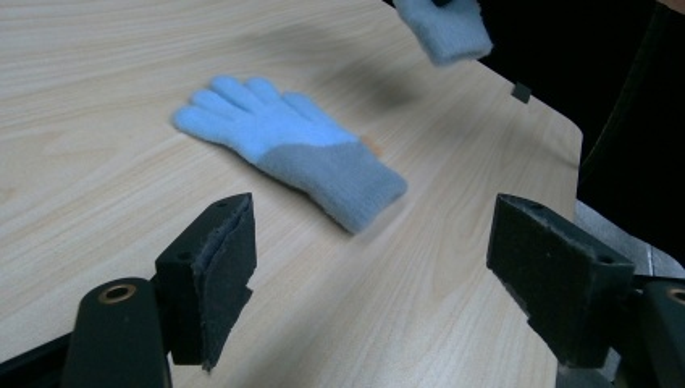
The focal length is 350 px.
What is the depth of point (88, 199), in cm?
14.8
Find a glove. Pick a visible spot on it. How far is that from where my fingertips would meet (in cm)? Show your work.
Where the fingertips would meet: at (372, 217), depth ≈ 11.4 cm
Glove: at (272, 125), depth ≈ 20.5 cm
Ahead = object depth − fingertip depth = 20.5 − 11.4 = 9.1 cm
Right of the fingertips ≈ -5.1 cm
Down from the fingertips ≈ -4.8 cm
Distance = √(ahead² + right² + down²) = √(9.1² + (-5.1)² + (-4.8)²) = 11.5 cm
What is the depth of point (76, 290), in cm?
12.5
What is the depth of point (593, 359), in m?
0.07
